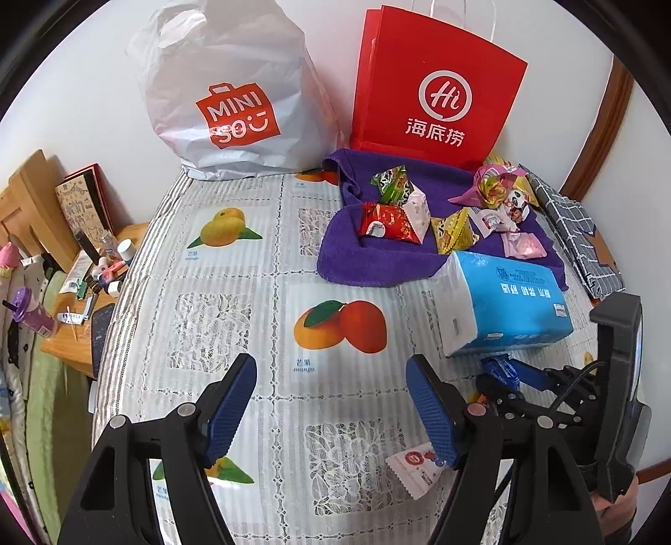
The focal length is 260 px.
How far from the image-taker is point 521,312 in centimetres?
18.4

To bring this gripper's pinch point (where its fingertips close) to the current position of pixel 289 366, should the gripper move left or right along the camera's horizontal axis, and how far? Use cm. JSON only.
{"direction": "left", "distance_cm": 3.4}

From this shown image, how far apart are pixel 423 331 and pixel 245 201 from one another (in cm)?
26.3

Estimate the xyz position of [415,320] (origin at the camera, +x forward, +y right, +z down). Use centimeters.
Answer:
(23.8, 8.1, 2.8)

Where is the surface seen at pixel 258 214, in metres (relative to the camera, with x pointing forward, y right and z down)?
(0.296, -0.088, -0.093)

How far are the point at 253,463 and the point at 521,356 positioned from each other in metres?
0.284

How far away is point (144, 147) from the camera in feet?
1.224

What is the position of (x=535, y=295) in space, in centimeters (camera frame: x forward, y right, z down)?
(19.5, 20.1, 0.4)

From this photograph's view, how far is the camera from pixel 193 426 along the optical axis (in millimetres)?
66

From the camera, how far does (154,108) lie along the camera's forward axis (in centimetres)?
21.0

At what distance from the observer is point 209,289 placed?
23.4 centimetres

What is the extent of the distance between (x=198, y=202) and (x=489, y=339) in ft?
1.219

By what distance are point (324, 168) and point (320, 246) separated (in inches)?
6.75

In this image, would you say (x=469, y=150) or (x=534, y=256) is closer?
(x=534, y=256)

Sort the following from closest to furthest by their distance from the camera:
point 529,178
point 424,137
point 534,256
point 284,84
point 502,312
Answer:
1. point 502,312
2. point 284,84
3. point 534,256
4. point 424,137
5. point 529,178

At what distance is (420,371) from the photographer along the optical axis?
3.78 inches

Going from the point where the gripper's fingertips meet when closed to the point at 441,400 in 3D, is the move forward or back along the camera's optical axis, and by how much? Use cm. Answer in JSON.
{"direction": "back", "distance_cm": 5.3}

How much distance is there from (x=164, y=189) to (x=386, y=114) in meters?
0.493

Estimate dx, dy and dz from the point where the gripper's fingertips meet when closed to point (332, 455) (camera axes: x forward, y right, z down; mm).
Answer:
(35, 1, 88)

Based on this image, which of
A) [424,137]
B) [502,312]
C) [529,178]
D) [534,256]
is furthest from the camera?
[529,178]

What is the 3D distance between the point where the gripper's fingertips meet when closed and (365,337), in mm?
98

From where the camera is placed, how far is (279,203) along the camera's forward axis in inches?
12.18

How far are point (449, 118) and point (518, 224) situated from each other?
0.687ft

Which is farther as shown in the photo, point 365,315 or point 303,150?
point 303,150

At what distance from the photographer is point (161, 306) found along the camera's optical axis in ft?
0.712

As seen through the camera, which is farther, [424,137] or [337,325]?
[424,137]

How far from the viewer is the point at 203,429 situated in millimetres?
65
